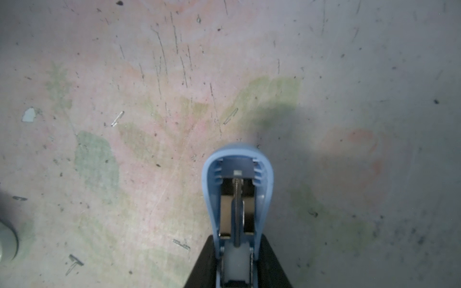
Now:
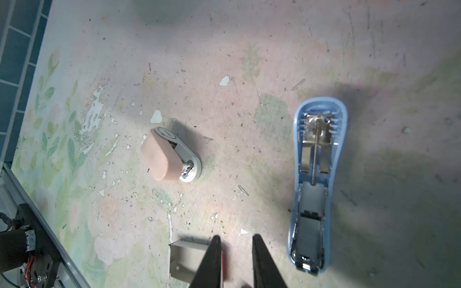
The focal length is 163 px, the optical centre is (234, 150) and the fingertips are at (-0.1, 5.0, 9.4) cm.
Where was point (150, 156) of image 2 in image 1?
out of view
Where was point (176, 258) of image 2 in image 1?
out of view
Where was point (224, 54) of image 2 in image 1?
[22, 76]
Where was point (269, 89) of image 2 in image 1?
[87, 125]
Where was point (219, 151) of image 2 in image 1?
[38, 214]
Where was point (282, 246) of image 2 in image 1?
out of view
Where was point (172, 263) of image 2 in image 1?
out of view
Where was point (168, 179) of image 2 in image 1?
out of view
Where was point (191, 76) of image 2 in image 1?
out of view
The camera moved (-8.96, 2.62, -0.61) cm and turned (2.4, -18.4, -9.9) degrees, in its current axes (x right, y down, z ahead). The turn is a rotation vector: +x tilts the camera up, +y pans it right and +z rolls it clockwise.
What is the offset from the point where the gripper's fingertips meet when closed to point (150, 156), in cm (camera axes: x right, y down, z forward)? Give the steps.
Same point in image 1: out of view, so can't triangulate
Depth by eye ≈ 15.0 cm
Right of the camera = (x − centre x) × depth ÷ focal length = (150 − 234) × 15.0 ÷ 163 = -7.7 cm
Down from the camera = (y − centre y) × depth ÷ focal length = (156 − 150) × 15.0 ÷ 163 = 0.6 cm
From the fingertips = (right, down, depth) − fingertips = (-7.7, 0.6, 15.0) − (-0.1, 5.0, 9.4) = (-7.6, -4.4, 5.6) cm
Between the fingers? no
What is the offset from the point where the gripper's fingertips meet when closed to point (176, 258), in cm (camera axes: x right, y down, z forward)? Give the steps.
Same point in image 1: out of view, so can't triangulate
Depth by eye ≈ 16.1 cm
Right of the camera ≈ -5.7 cm
Down from the camera ≈ 10.0 cm
From the fingertips = (right, down, depth) − fingertips = (-5.7, 10.0, 16.1) − (-0.1, 5.0, 9.4) = (-5.6, 5.0, 6.7) cm
Between the fingers? no
